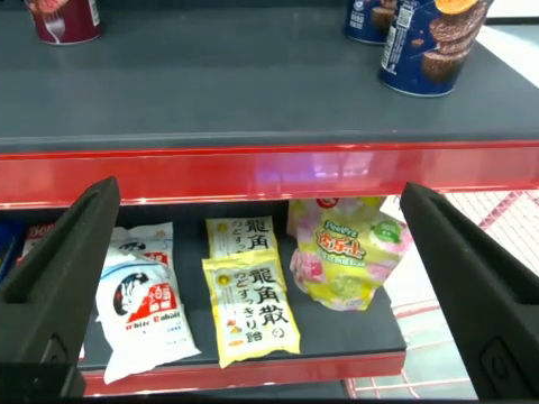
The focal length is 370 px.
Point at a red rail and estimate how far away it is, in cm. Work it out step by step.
Position in the image: (213, 174)
Edges: (233, 149), (235, 199)
Apparent size = √((235 − 233)² + (199 − 149)²) = 50 px
Real size ≈ 3.6 cm
Distance from the camera = focal length × real size / apparent size = 370 × 3.6 / 50 = 26.6 cm
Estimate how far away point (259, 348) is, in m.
0.530
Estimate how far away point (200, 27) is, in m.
0.417
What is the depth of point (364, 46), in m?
0.382
